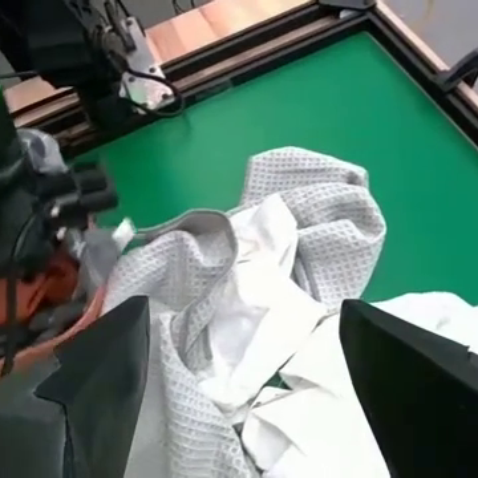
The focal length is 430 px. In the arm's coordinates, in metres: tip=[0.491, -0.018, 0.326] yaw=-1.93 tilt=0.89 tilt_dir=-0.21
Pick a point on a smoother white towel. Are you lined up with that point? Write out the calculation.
Smoother white towel: pixel (256, 287)
Going straight down, the gripper lands at: (288, 431)
Offset right in the picture ≈ -0.016 m
Offset up in the picture ≈ 0.115 m
Picture right, in the arm's axes = (cos(yaw), sin(yaw)) = (cos(-1.93), sin(-1.93)) = (-0.352, -0.936)
Picture up, in the arm's axes = (-sin(yaw), cos(yaw)) = (0.936, -0.352)
Move = offset right × picture right + offset up × picture up = -0.016 × (-0.352, -0.936) + 0.115 × (0.936, -0.352) = (0.113, -0.026) m
Target = tip + move = (0.491, -0.018) + (0.113, -0.026) = (0.604, -0.044) m
Distance to move = √(0.113² + (-0.026)²) = 0.116 m
Lined up (within 0.02 m)? 0.116 ≥ 0.02, so no
